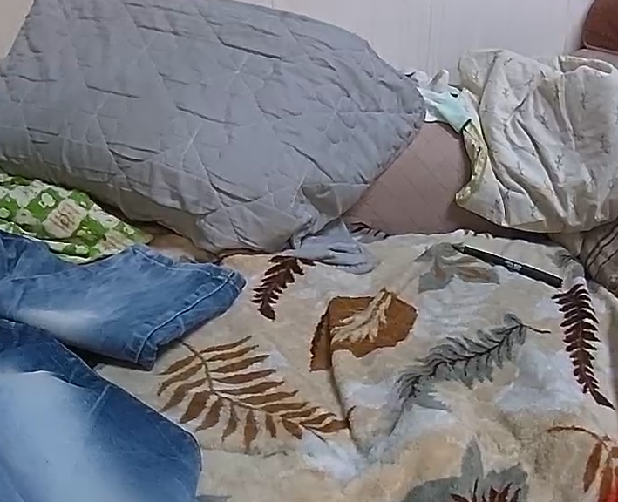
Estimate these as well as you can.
Tell me the distance between the spot at (353, 174) and the spot at (564, 250).
(a) 0.235 m
(b) 0.336 m
(c) 0.115 m
(d) 0.164 m
(b)

Can you tell how far the spot at (48, 335) is from the camera?
(a) 0.616 m
(b) 0.413 m
(b)

What is the range offset of the spot at (350, 403) behind the spot at (165, 490)?
(a) 0.220 m
(b) 0.130 m
(c) 0.045 m
(d) 0.076 m
(b)

